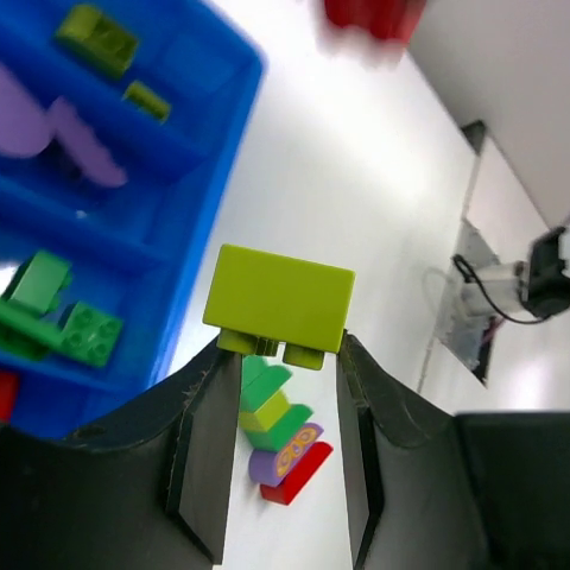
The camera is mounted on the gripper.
**Question:** A list sorted from nearest to farthest from the camera puts the yellow-green brick at (272, 297) before the green brick at (89, 331). Is that order correct or wrong?
**Answer:** correct

**Question:** If the purple brick at (270, 468) and the yellow-green brick at (272, 297) swapped places, would the purple brick at (270, 468) look bigger to the camera afterward?
**Answer:** yes

**Question:** In a frame centered on the green brick at (89, 331) with image x pointing right, is the x coordinate of the purple brick at (270, 468) negative or positive?
**Answer:** positive

**Question:** If the yellow-green brick at (272, 297)'s image x-coordinate (increasing rightward) were mistakenly reported using the green brick at (89, 331)'s, would the value be too small or too large?
**Answer:** too small

